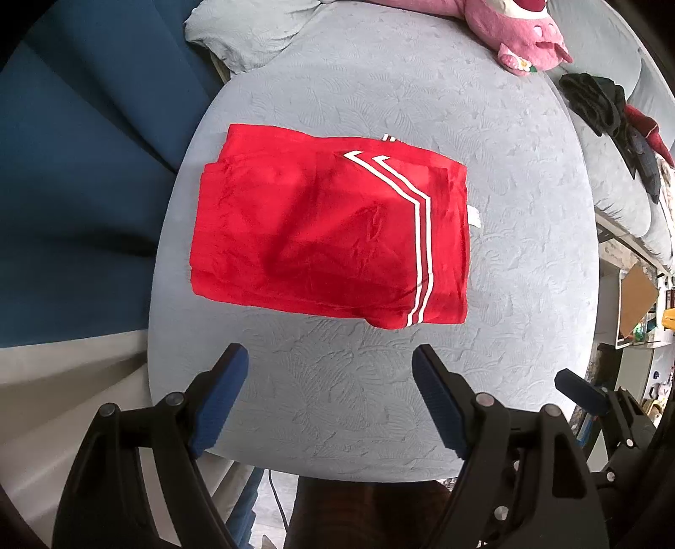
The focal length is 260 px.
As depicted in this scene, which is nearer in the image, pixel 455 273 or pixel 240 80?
pixel 455 273

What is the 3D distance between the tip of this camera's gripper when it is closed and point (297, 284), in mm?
158

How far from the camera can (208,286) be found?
0.29 meters

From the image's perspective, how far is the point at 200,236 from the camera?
283 millimetres

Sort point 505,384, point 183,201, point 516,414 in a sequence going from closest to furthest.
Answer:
point 516,414 → point 505,384 → point 183,201

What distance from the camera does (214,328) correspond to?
1.029ft

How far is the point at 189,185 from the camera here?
35.2cm

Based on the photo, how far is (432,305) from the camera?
286mm

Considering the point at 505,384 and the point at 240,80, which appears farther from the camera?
the point at 240,80

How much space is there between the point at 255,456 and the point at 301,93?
561mm

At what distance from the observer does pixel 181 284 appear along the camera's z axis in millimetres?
332

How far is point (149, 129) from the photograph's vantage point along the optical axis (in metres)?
0.28

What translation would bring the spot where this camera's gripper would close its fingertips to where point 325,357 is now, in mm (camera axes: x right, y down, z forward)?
(-8, 59, 165)

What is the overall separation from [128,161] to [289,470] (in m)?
0.50

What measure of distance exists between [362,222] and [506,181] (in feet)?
0.82

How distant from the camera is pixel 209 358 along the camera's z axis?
0.31 meters

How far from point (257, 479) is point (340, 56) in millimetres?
1282

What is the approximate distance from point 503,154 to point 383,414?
1.400 ft

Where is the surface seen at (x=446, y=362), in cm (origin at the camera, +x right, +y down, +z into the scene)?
(14.0, 10.4, 28.5)

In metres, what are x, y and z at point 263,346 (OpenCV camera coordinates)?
(-0.083, 0.084, 0.303)

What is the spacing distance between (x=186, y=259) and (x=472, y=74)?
2.075 ft

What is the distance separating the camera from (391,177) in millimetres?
284

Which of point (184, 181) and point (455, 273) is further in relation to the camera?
point (184, 181)

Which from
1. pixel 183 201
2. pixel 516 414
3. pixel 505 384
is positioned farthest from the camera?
pixel 183 201

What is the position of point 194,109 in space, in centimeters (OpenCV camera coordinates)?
(-24.7, -30.3, 34.9)

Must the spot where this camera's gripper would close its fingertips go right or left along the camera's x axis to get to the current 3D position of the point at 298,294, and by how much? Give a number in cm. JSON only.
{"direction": "left", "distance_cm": 3.6}

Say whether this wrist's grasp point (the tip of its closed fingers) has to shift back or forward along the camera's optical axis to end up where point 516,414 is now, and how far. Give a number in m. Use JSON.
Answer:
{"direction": "back", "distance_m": 0.070}
